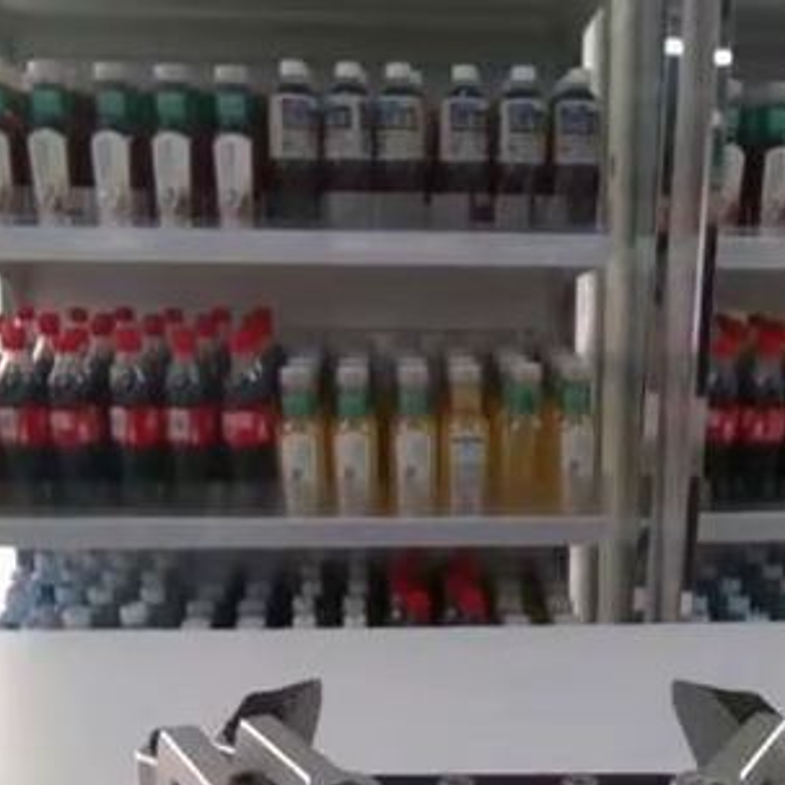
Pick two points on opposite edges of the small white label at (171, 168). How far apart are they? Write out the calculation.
True size ~ 10.8 cm
Opposite edges: (170, 132), (175, 225)
Size in pixels = sqrt((175 - 170)**2 + (225 - 132)**2) = 93 px
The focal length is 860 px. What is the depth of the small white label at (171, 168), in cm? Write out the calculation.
Depth = focal length * true size / size in pixels = 860 * 10.8 / 93 = 99.9 cm
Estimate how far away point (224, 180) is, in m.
1.048
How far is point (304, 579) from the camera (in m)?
1.307
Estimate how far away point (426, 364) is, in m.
1.148
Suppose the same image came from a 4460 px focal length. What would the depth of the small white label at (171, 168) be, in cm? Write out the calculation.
Depth = focal length * true size / size in pixels = 4460 * 10.8 / 93 = 517.9 cm
